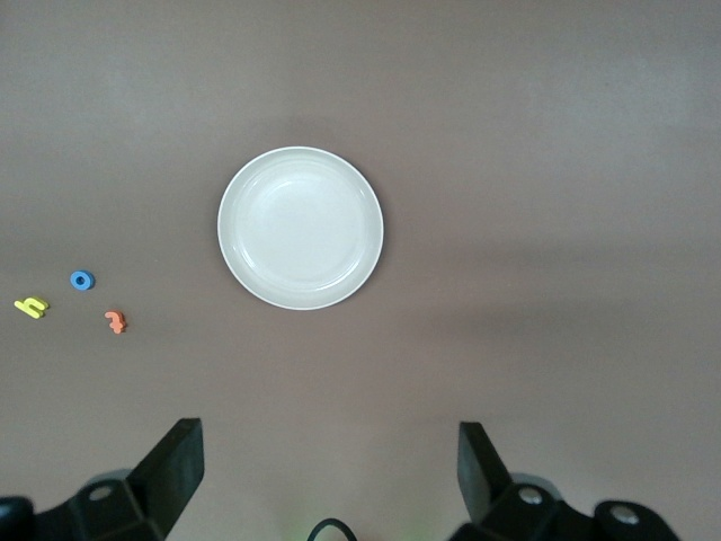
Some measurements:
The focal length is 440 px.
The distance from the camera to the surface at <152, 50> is 0.494 metres.
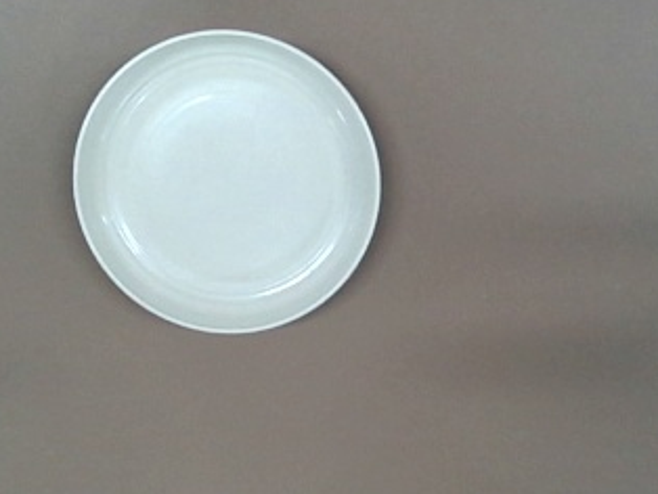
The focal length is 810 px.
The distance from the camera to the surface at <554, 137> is 0.544 metres.
